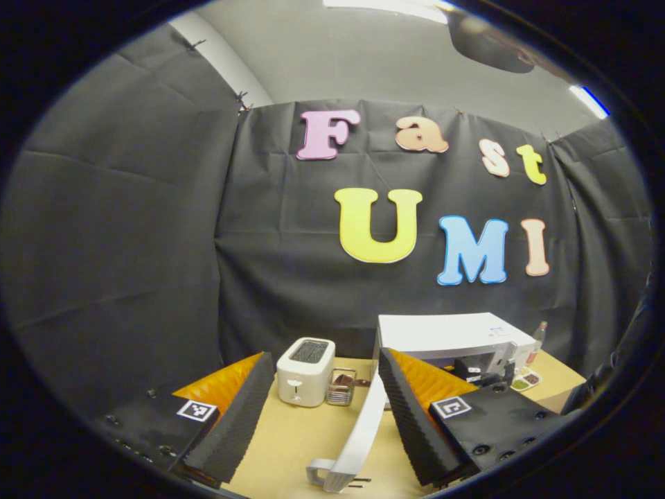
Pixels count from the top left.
Of the two, the spot at (347,353) and the white toaster at (305,371), which is closest to the camera? Answer in JSON. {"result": "white toaster at (305,371)"}
What's the camera depth reading for the spot at (159,284), in cm? Answer in JSON. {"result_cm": 52.8}
How much farther than the spot at (192,199) is the spot at (295,217) from the camera, in cm? Answer in JSON. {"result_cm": 19.5}
Where along the depth axis is the spot at (313,130), counting from the camera, in cm? Answer in JSON. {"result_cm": 90.3}
Looking at this photo, what's the depth of the spot at (386,225), in cm? Answer in JSON. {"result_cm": 84.6}
Now find how far the spot at (158,380) is from the white toaster at (305,371). Answer in cm. Answer in JSON. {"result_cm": 54.0}
How far from the camera would you say the spot at (158,380) is, in cm? Answer in JSON. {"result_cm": 43.6}
